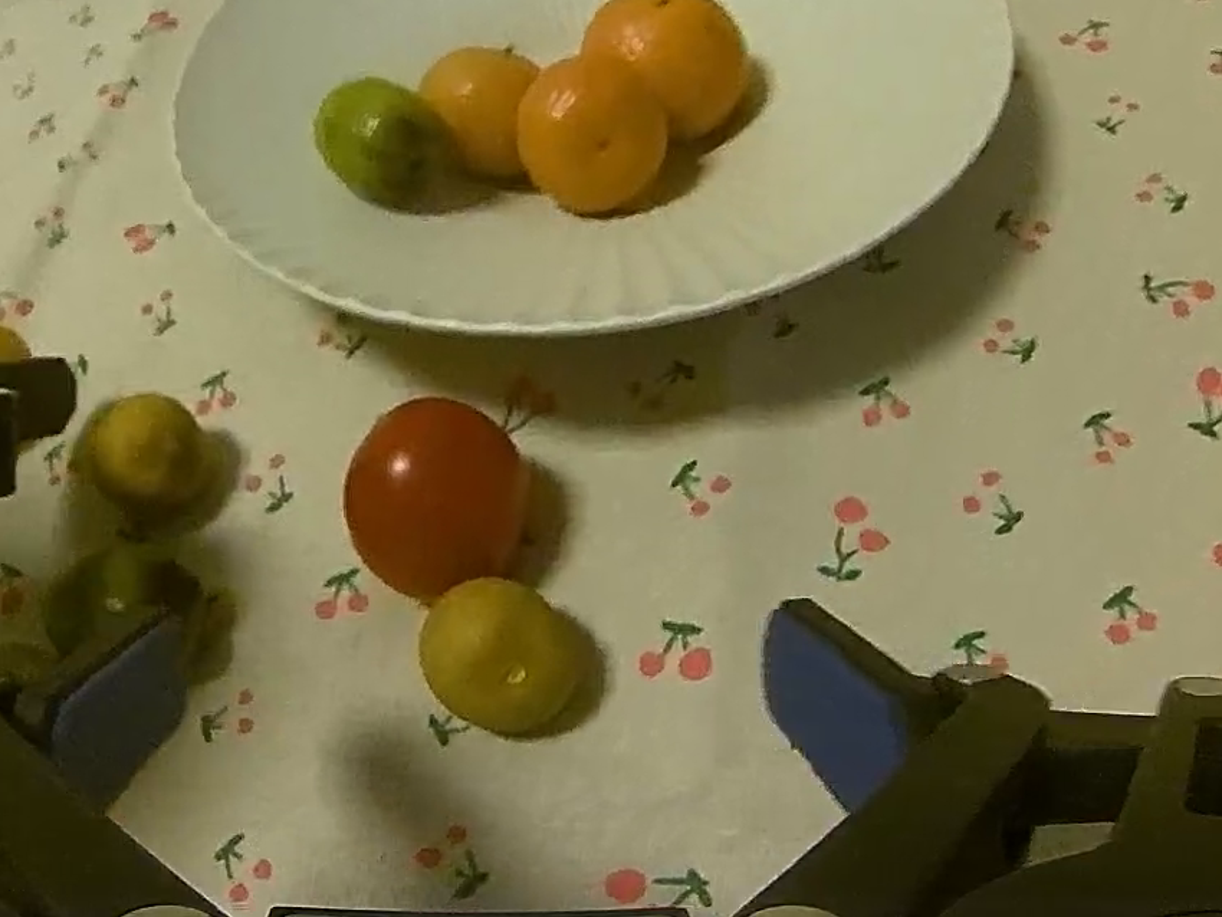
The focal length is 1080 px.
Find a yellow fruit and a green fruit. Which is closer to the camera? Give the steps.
Yellow fruit: pixel (499, 656), depth ≈ 17.6 cm
Green fruit: pixel (380, 135), depth ≈ 24.2 cm
Depths: 17.6 < 24.2
Closer to the camera: yellow fruit
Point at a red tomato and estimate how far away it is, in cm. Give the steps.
Pixel: (436, 480)
Endpoints: (347, 525), (523, 464)
Apparent span = √((523 - 347)² + (525 - 464)²) = 186 px
Physical span ≈ 3.4 cm
Distance from the camera = focal length · physical span / apparent span = 1080 · 3.4 / 186 = 19.7 cm
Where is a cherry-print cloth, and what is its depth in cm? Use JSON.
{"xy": [1202, 383], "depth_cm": 19.1}
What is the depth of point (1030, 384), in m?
0.205
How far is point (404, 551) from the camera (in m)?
0.193
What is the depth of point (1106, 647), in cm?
16.6
